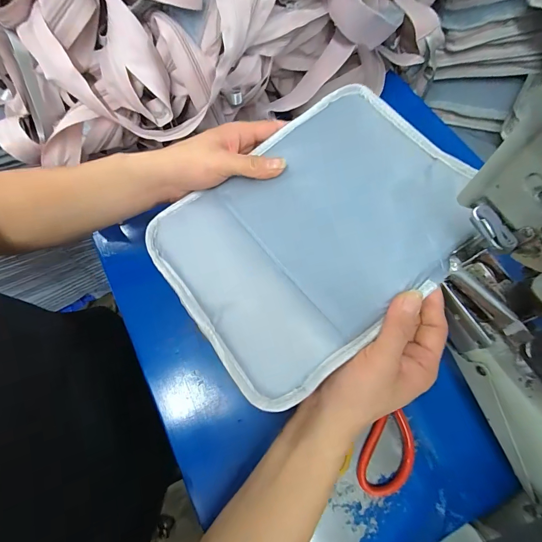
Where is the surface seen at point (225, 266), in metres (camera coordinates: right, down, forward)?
(-0.043, -0.004, 0.317)

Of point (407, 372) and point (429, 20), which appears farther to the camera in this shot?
point (429, 20)

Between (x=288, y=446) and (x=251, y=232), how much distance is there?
7.35 inches

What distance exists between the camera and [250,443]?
0.393m

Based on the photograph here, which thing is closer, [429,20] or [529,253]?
[529,253]

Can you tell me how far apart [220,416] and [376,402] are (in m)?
0.220

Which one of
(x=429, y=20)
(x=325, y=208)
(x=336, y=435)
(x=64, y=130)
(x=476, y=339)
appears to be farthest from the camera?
(x=429, y=20)

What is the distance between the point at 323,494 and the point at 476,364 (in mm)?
172

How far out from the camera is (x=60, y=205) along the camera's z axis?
34.7cm

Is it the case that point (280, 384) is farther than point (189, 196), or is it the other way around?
point (189, 196)

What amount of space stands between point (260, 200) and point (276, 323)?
123mm

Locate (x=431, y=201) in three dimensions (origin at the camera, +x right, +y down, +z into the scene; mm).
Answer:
(148, -64, 311)

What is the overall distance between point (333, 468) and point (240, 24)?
16.46 inches

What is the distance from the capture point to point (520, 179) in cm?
18.7

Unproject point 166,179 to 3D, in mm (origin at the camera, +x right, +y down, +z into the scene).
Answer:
(-103, -90, 333)

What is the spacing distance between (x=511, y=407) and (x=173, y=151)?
379 millimetres

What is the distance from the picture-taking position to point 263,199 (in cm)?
33.4

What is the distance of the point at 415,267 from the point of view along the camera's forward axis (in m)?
0.285

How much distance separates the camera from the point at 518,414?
0.923ft

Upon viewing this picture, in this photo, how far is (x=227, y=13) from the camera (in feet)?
1.118

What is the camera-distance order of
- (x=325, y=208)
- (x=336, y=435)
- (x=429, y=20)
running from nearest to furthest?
(x=336, y=435) → (x=325, y=208) → (x=429, y=20)

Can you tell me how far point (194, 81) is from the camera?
0.393 meters

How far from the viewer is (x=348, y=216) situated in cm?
32.0
